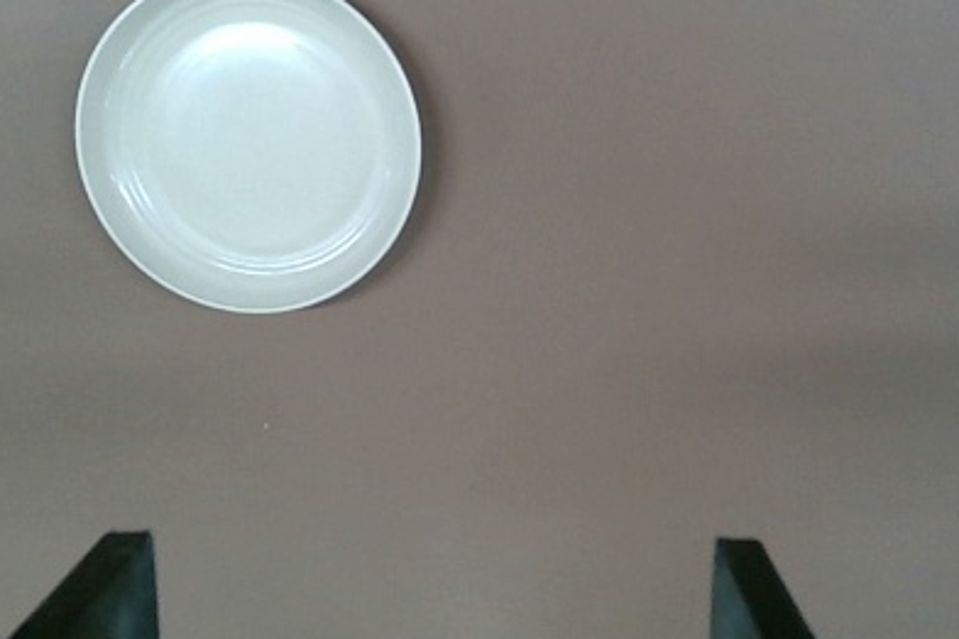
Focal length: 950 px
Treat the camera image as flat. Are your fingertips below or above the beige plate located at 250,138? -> below
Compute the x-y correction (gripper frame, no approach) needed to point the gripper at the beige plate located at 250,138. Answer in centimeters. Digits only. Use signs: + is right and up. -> [-13.4, 5.8]
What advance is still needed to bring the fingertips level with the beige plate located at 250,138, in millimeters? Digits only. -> 401
